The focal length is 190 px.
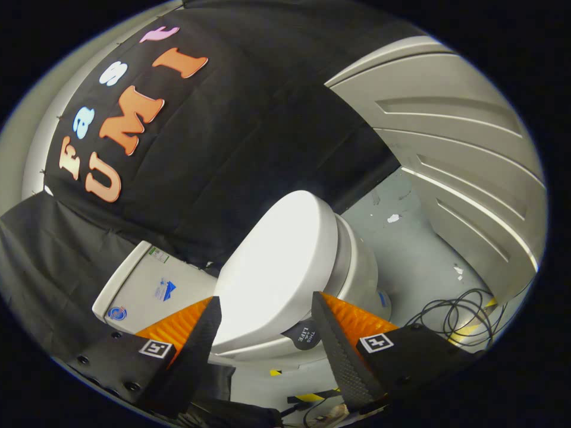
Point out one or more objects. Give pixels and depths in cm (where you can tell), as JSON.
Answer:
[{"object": "small dark tag", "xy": [306, 334], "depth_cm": 19.2}, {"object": "white panelled door", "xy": [461, 160]}, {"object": "pale grey floor", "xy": [414, 255], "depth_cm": 54.7}, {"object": "bowl", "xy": [360, 270]}, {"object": "white tank", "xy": [149, 288], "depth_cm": 42.5}]

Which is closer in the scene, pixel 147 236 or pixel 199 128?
pixel 199 128

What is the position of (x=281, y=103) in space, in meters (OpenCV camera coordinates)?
(-0.002, -0.637, 0.828)

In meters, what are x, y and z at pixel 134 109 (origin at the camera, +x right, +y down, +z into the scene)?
(-0.818, -0.708, 0.686)

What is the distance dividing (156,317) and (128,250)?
3.396 ft

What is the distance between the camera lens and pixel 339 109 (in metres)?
0.858

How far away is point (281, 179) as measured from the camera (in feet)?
3.434

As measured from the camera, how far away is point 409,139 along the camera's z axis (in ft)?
0.781

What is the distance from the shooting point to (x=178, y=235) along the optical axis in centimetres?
121.1

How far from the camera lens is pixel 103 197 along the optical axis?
36.89 inches

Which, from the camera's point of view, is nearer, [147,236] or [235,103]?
[235,103]

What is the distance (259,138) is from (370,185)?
671 millimetres

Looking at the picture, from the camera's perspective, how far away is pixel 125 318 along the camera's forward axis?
294mm

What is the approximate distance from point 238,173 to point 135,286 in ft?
2.625

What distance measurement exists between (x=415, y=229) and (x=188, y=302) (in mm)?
824

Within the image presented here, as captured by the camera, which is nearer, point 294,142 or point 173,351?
point 173,351

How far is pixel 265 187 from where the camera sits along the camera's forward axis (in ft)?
3.497

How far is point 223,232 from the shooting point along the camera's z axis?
48.00 inches
